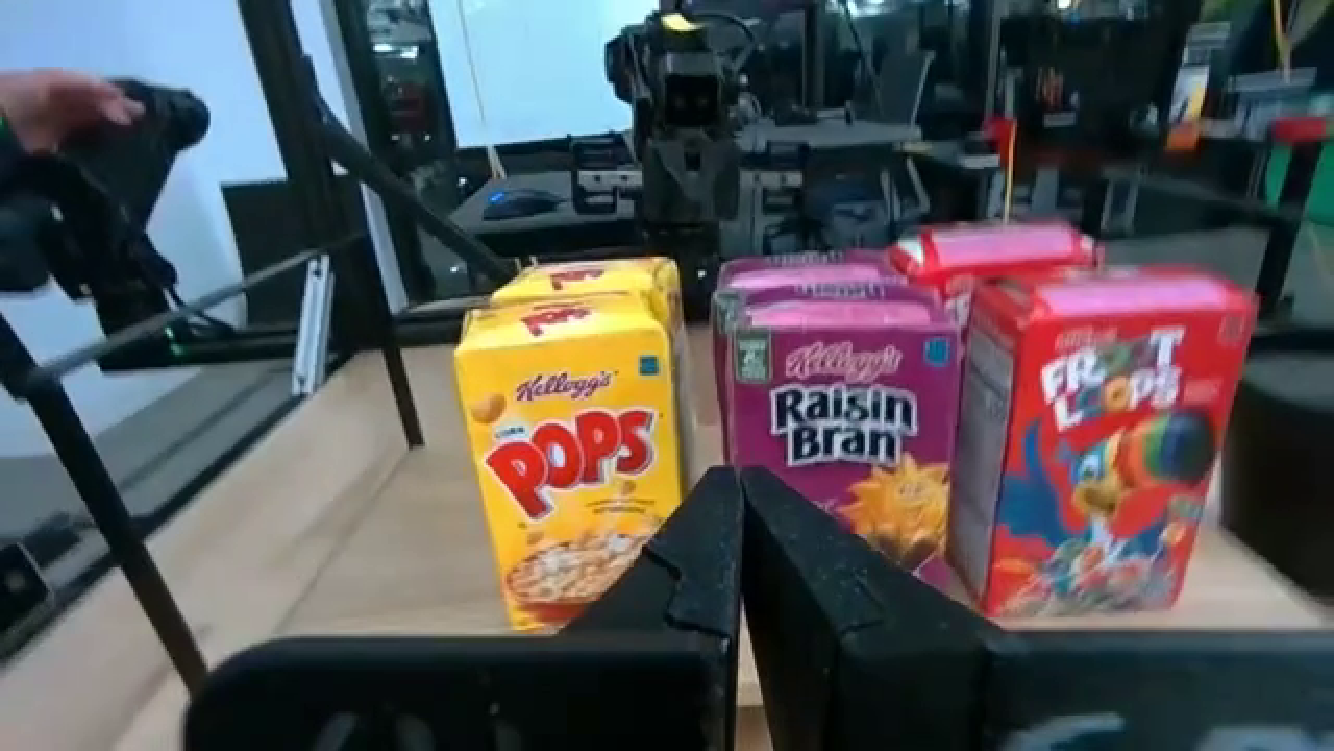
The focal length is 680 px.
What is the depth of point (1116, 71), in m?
2.089
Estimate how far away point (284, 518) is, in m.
0.448
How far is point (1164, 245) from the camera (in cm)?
361.0
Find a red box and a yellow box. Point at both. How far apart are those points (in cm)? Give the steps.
Red box: pixel (1105, 355), depth ≈ 21.3 cm
Yellow box: pixel (563, 361), depth ≈ 22.9 cm
Difference in the image plane ≈ 17.4 cm
Depth difference = 22.9 - 21.3 = 1.6 cm
Straight-line distance = √(difference in the image plane² + depth difference²) = √(17.4² + 1.6²) = 17.5 cm
